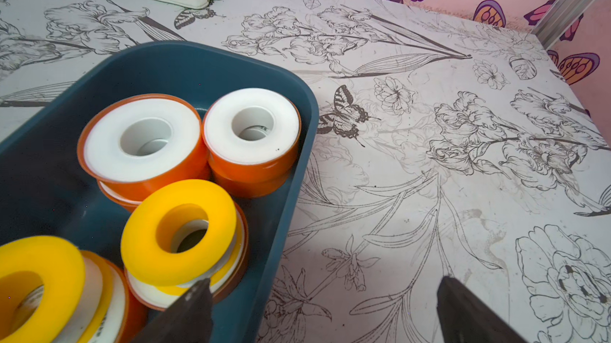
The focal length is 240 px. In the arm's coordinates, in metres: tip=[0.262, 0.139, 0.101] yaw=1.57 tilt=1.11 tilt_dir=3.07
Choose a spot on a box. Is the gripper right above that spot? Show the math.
Box: pixel (195, 66)
Spot straight below the gripper: (307, 319)
Gap right in the picture ≈ -0.114 m
Gap up in the picture ≈ 0.172 m
Picture right, in the arm's axes = (cos(yaw), sin(yaw)) = (cos(1.57), sin(1.57)) = (0.001, 1.000)
Picture up, in the arm's axes = (-sin(yaw), cos(yaw)) = (-1.000, 0.001)
Move = gap right × picture right + gap up × picture up = -0.114 × (0.001, 1.000) + 0.172 × (-1.000, 0.001) = (-0.172, -0.114) m
Target = tip + move = (0.262, 0.139) + (-0.172, -0.114) = (0.090, 0.025) m
Length of the move = √((-0.172)² + (-0.114)²) = 0.206 m
Lined up (within 0.02 m)? 0.206 ≥ 0.02, so no
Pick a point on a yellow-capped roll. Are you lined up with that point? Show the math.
Yellow-capped roll: pixel (56, 261)
Spot straight below the gripper: (307, 319)
Gap right in the picture ≈ -0.132 m
Gap up in the picture ≈ 0.016 m
Picture right, in the arm's axes = (cos(yaw), sin(yaw)) = (cos(1.57), sin(1.57)) = (0.001, 1.000)
Picture up, in the arm's axes = (-sin(yaw), cos(yaw)) = (-1.000, 0.001)
Move = gap right × picture right + gap up × picture up = -0.132 × (0.001, 1.000) + 0.016 × (-1.000, 0.001) = (-0.016, -0.132) m
Target = tip + move = (0.262, 0.139) + (-0.016, -0.132) = (0.246, 0.007) m
Length of the move = √((-0.016)² + (-0.132)²) = 0.133 m
Lined up (within 0.02 m)? 0.133 ≥ 0.02, so no
